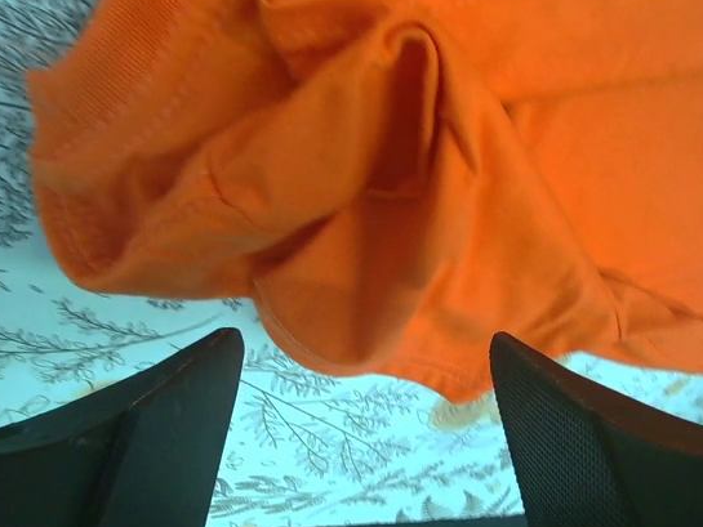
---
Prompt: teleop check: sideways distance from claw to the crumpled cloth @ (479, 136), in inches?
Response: right: 1.2

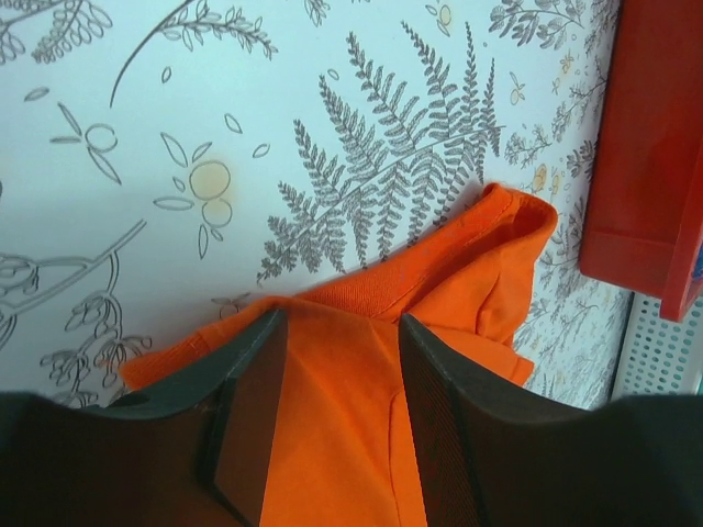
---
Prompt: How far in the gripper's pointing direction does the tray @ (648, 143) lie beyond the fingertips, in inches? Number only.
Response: 6.9

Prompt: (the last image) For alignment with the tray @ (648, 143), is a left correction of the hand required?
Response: No.

